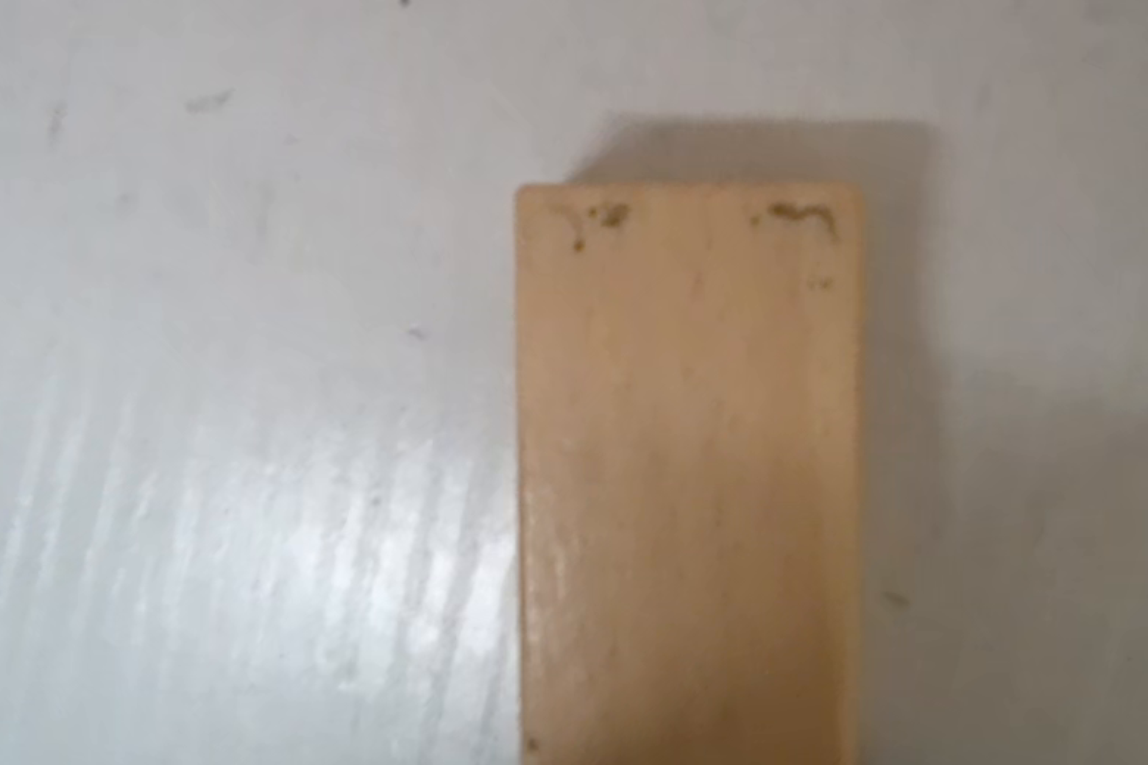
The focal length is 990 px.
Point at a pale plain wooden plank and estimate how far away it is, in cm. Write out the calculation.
Location: (686, 293)
Edge pixels: (523, 687), (855, 687)
Size in the image = 855 - 523 = 332 px
True size ≈ 2.8 cm
Depth = focal length * true size / size in the image = 990 * 2.8 / 332 = 8.3 cm
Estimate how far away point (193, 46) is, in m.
0.10
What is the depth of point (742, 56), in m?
0.10
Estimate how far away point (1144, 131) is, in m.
0.09
